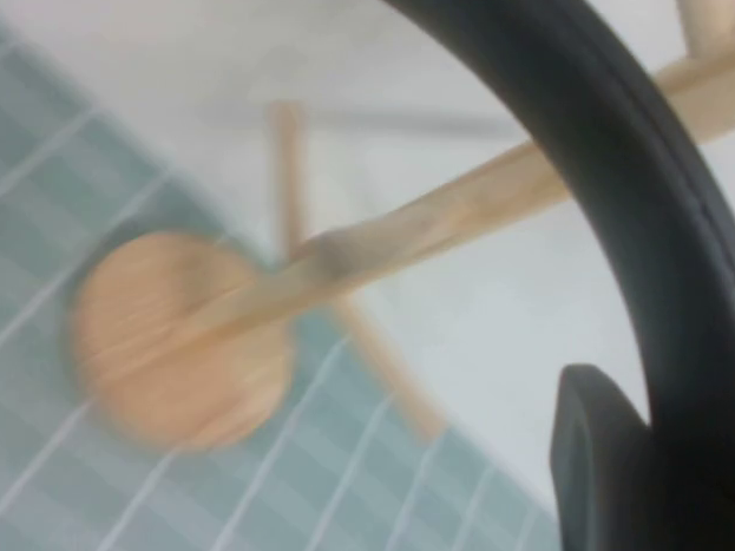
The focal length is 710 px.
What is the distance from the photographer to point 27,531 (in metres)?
0.348

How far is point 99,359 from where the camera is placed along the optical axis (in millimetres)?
388

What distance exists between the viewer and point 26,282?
38.1 cm

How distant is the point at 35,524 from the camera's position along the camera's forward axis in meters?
0.351

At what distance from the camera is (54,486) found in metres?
0.361
